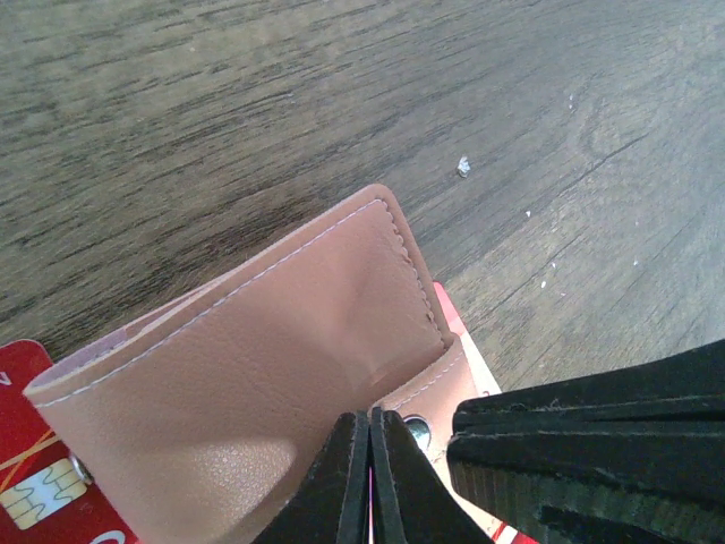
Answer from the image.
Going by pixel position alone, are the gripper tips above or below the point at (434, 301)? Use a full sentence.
The gripper tips appear below the point at (434, 301) in the photo.

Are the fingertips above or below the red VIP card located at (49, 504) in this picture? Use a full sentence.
The fingertips appear above the red VIP card located at (49, 504) in the picture.

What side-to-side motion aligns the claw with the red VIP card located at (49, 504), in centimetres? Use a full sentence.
To be in line with the red VIP card located at (49, 504), the fingertips should slide 5.9 cm left.

